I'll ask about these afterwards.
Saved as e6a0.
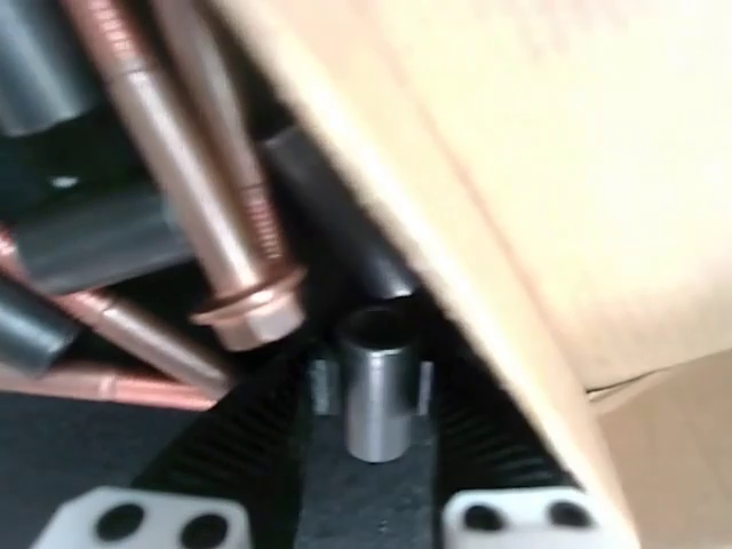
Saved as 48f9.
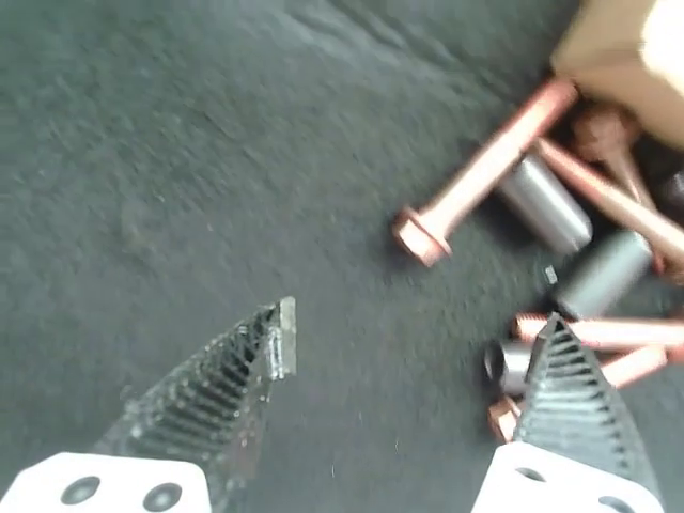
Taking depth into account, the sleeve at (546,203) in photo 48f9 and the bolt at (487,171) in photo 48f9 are 2.2 cm apart.
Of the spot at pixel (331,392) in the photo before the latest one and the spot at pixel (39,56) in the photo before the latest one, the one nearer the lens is the spot at pixel (39,56) in the photo before the latest one.
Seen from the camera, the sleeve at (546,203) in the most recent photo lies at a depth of 15.0 cm.
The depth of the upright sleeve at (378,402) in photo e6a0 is 11.5 cm.
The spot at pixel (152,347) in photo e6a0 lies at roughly 12.0 cm from the camera.
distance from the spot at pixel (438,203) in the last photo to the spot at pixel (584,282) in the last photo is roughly 5.7 cm
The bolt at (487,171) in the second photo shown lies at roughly 14.5 cm from the camera.
